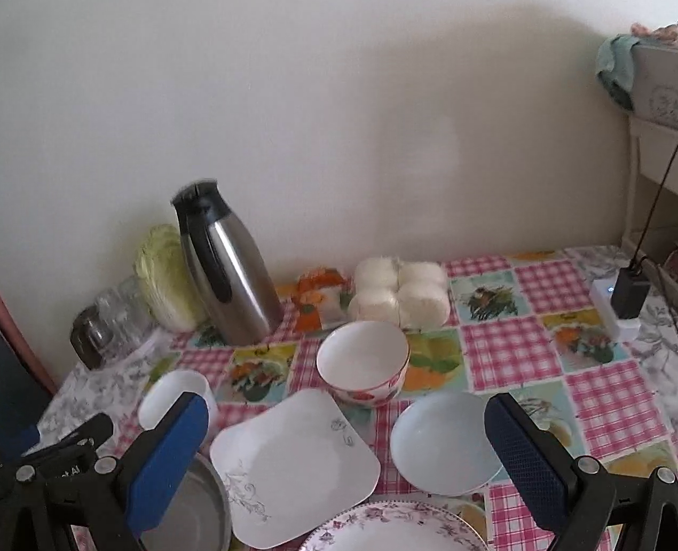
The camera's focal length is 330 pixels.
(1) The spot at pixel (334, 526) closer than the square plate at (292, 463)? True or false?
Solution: true
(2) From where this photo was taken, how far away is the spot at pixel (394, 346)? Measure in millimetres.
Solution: Around 382 millimetres.
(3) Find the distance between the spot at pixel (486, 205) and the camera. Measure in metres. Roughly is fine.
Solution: 0.57 metres or so.
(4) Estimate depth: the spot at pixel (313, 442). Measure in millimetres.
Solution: I'd estimate 341 millimetres.
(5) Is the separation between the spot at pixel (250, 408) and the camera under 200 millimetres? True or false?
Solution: false
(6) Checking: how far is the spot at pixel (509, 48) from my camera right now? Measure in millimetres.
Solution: 409 millimetres, roughly.
